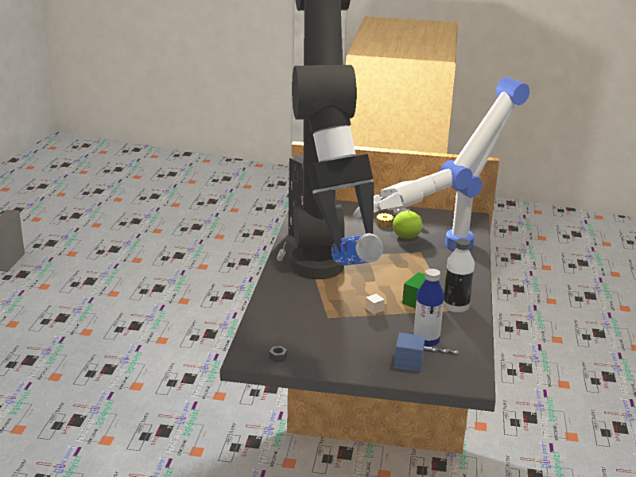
Prompt: Need depth of the can at pixel x=358, y=250 from the camera. (in m) Just the number.
Response: 1.65

Prompt: Estimate depth: the nut at pixel x=277, y=354. (in m) Just the number.
Response: 1.86

Prompt: Estimate depth: the cube at pixel x=409, y=351. (in m) Just the number.
Response: 1.83

